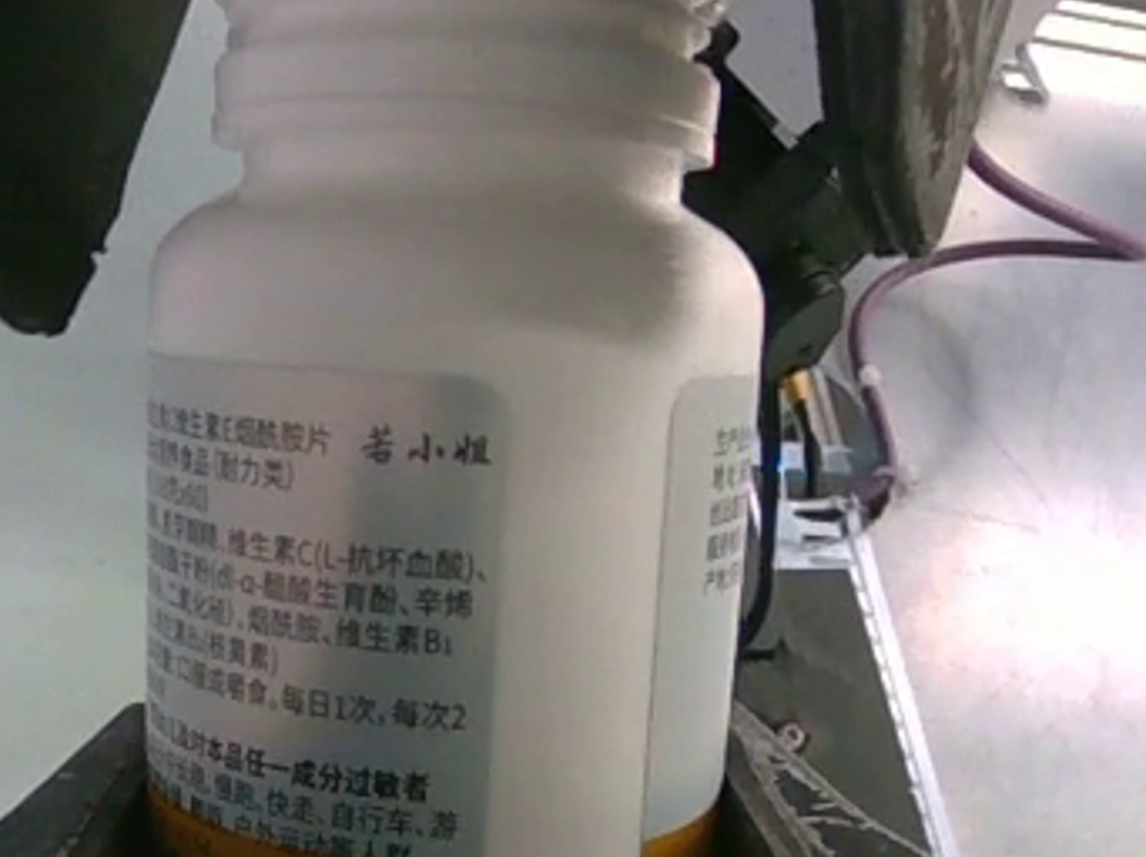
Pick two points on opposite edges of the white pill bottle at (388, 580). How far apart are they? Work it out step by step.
Physical size ~ 4.5 cm
Opposite edges: (145, 568), (737, 598)
Size in the image = sqrt((737 - 145)**2 + (598 - 568)**2) = 593 px
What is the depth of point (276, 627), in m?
0.102
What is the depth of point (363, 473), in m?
0.098
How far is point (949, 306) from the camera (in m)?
0.626
